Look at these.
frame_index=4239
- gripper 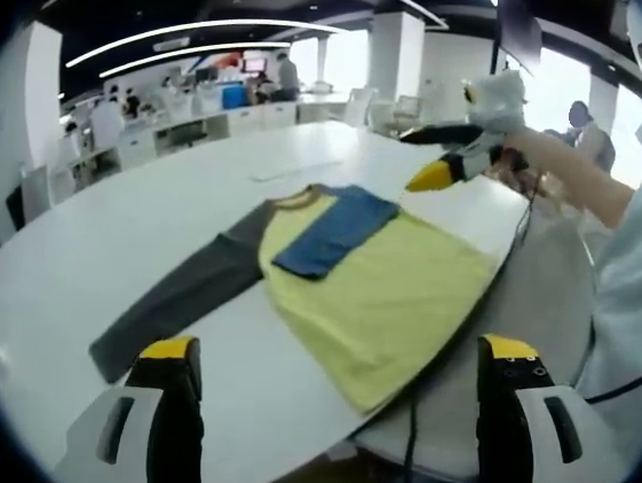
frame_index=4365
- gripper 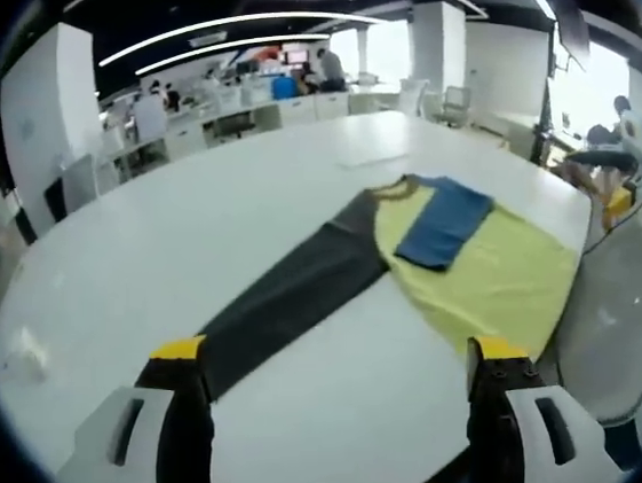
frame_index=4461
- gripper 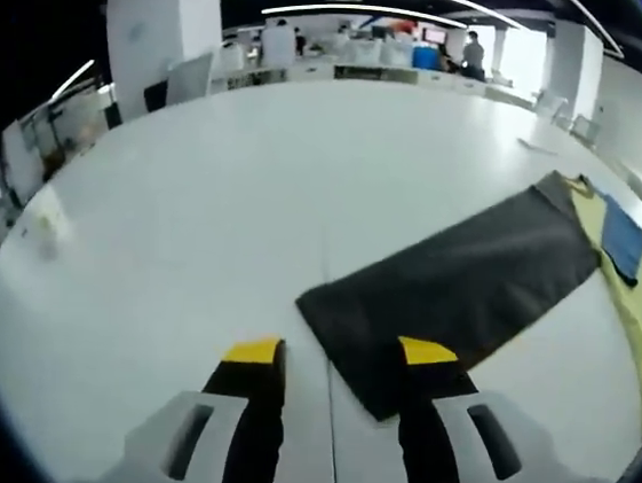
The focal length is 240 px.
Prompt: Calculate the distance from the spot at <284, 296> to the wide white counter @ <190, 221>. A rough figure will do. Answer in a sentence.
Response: A straight line from the spot at <284, 296> to the wide white counter @ <190, 221> would be 13 centimeters long.

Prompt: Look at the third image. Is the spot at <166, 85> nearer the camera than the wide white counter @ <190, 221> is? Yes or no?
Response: No.

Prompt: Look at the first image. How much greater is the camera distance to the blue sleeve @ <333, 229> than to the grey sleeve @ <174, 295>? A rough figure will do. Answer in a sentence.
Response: The blue sleeve @ <333, 229> is more remote from the camera than the grey sleeve @ <174, 295> by 14 centimeters.

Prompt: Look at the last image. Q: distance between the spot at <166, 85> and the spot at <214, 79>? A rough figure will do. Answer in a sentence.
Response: From the spot at <166, 85> to the spot at <214, 79> it is 55 centimeters.

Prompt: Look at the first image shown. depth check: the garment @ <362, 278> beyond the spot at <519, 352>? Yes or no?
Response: Yes.

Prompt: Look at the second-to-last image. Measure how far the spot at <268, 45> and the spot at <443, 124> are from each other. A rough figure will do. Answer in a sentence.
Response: The distance separating the spot at <268, 45> and the spot at <443, 124> is roughly 708 centimeters.

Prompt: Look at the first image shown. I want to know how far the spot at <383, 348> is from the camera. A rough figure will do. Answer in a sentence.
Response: The z-distance from the camera to the spot at <383, 348> is 26 centimeters.

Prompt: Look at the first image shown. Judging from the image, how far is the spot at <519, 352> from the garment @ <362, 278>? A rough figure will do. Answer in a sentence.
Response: In the real scene, the spot at <519, 352> and the garment @ <362, 278> are separated by 29 centimeters, point to point.

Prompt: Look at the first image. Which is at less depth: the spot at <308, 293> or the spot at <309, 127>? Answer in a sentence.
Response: In the comparison between the spot at <308, 293> and the spot at <309, 127>, the closer to the camera is the spot at <308, 293>.

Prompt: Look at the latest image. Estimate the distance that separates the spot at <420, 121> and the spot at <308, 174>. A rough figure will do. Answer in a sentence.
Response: The distance from the spot at <420, 121> to the spot at <308, 174> is 29 centimeters.

